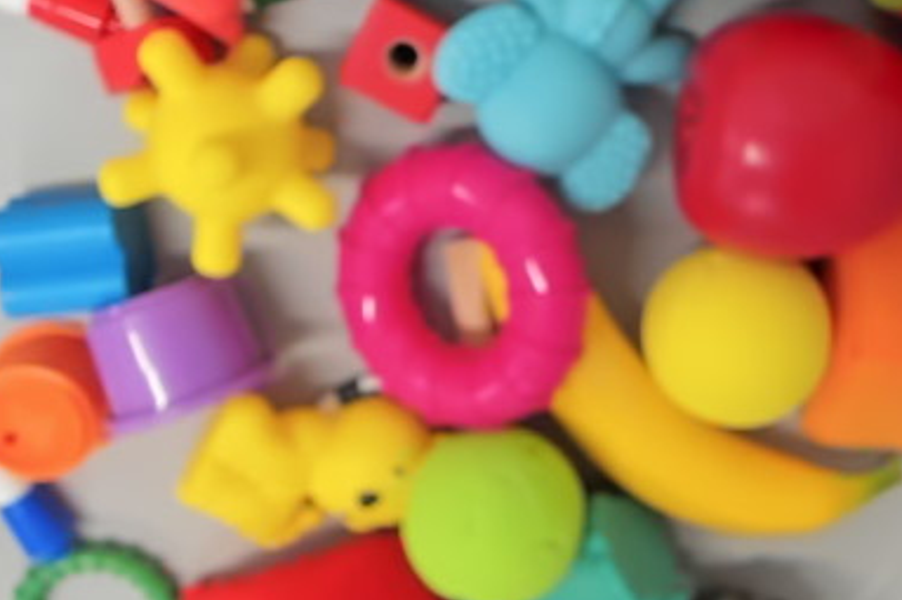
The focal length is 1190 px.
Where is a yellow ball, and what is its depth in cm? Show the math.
Pixel: (735, 337)
Edge pixels: (641, 321), (828, 357)
Span in the image = √((828 - 641)² + (357 - 321)²) = 190 px
Real span ≈ 6.1 cm
Depth = focal length · real span / span in the image = 1190 · 6.1 / 190 = 38.2 cm
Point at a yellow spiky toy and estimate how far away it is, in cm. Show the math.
Pixel: (227, 142)
Edge pixels: (139, 149), (329, 163)
Span in the image = √((329 - 139)² + (163 - 149)²) = 191 px
Real span ≈ 6.0 cm
Depth = focal length · real span / span in the image = 1190 · 6.0 / 191 = 37.4 cm
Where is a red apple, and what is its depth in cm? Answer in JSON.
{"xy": [801, 132], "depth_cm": 34.5}
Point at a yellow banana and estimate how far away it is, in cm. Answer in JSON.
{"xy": [691, 452], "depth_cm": 41.1}
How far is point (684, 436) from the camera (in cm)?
41.0
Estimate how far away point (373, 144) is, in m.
0.409
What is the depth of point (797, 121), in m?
0.345
